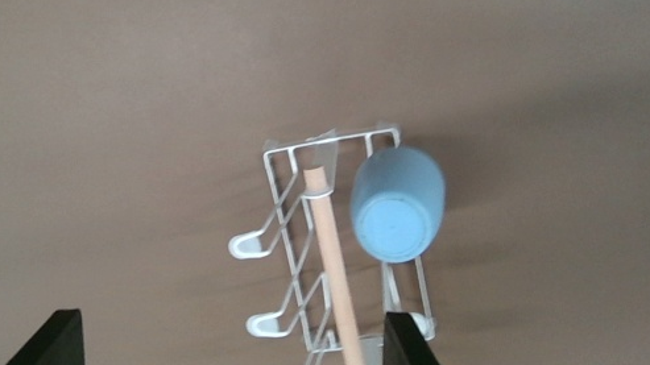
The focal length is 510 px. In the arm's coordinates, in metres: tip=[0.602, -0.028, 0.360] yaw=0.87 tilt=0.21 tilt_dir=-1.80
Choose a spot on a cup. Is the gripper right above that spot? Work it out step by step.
Cup: pixel (398, 203)
Going straight down, the gripper lands at: (321, 146)
Gap right in the image ≈ 0.065 m
Gap up in the image ≈ -0.012 m
Image right, in the arm's axes = (cos(yaw), sin(yaw)) = (cos(0.87), sin(0.87)) = (0.645, 0.764)
Image up, in the arm's axes = (-sin(yaw), cos(yaw)) = (-0.764, 0.645)
Move = gap right · image right + gap up · image up = 0.065 · (0.645, 0.764) + (-0.012) · (-0.764, 0.645) = (0.051, 0.042) m
New position = tip + move = (0.602, -0.028) + (0.051, 0.042) = (0.653, 0.014) m
Length of the move = √(0.051² + 0.042²) = 0.066 m
Lined up (within 0.02 m)? 0.066 ≥ 0.02, so no
